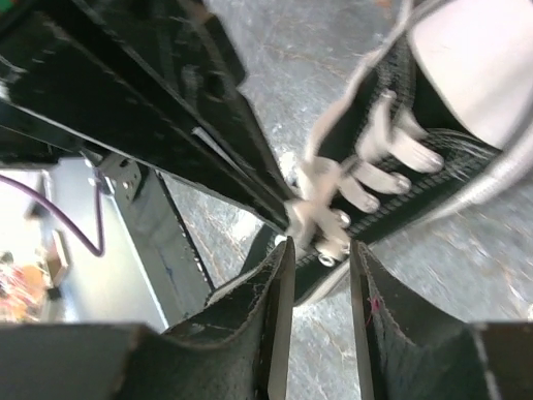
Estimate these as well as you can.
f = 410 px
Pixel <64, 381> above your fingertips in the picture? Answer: no
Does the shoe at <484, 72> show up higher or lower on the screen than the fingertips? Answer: higher
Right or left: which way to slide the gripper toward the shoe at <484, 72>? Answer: right
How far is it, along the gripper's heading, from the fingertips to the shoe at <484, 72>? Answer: about 2.1 in
